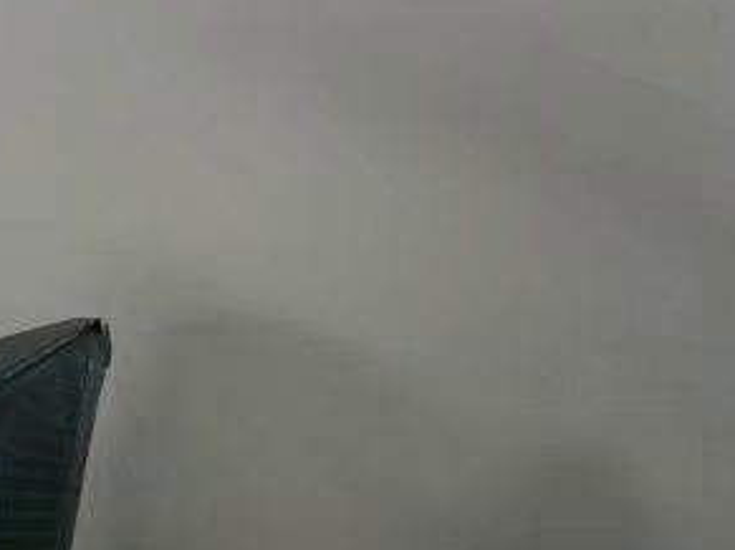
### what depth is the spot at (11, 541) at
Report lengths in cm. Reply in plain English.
From the lens, the spot at (11, 541) is about 7.3 centimeters away.

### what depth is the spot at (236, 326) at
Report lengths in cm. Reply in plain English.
From the lens, the spot at (236, 326) is about 11.3 centimeters away.

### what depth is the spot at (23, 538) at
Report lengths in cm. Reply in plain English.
From the lens, the spot at (23, 538) is about 7.5 centimeters away.

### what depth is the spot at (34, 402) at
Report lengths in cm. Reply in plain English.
From the lens, the spot at (34, 402) is about 7.9 centimeters away.

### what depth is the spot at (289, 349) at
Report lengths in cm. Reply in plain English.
From the lens, the spot at (289, 349) is about 11.2 centimeters away.

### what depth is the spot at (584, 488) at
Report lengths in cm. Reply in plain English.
From the lens, the spot at (584, 488) is about 10.3 centimeters away.

